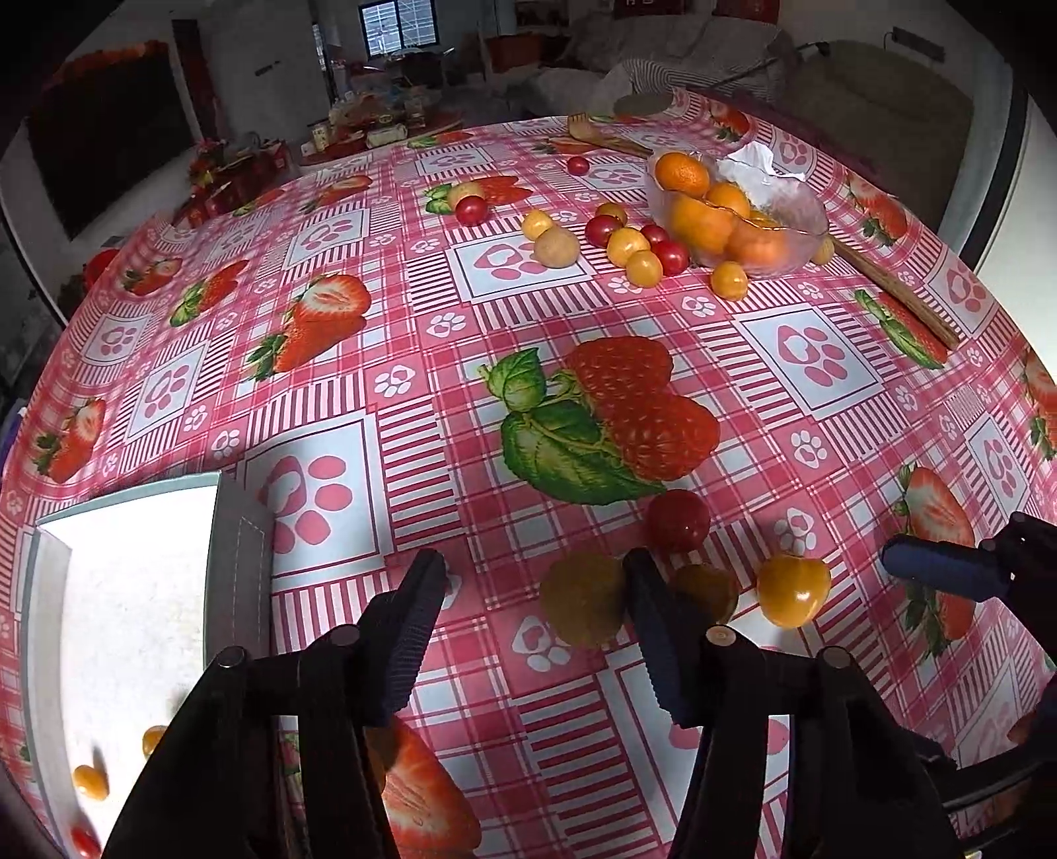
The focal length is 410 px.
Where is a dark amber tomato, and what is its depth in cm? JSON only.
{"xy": [711, 590], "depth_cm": 10.8}
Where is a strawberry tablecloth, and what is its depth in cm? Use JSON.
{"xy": [423, 318], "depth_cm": 19.7}
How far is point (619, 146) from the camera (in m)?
0.34
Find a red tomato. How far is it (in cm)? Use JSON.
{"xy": [679, 521], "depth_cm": 11.7}
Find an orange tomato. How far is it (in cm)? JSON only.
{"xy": [793, 590], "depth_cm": 9.7}
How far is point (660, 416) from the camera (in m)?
0.16
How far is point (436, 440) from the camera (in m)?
0.16
